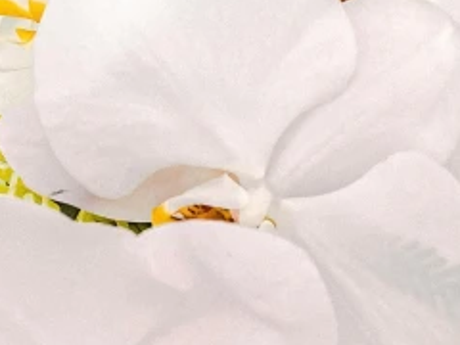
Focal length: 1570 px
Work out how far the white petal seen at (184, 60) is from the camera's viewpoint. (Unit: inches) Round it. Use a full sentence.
From the viewpoint of this photo, the white petal seen at (184, 60) is 10 in away.
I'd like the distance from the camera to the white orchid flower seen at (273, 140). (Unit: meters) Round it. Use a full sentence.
The white orchid flower seen at (273, 140) is at a depth of 0.26 m.
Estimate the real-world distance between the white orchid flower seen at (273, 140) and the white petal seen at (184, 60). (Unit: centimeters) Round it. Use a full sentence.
The white orchid flower seen at (273, 140) and the white petal seen at (184, 60) are 2 cm apart.
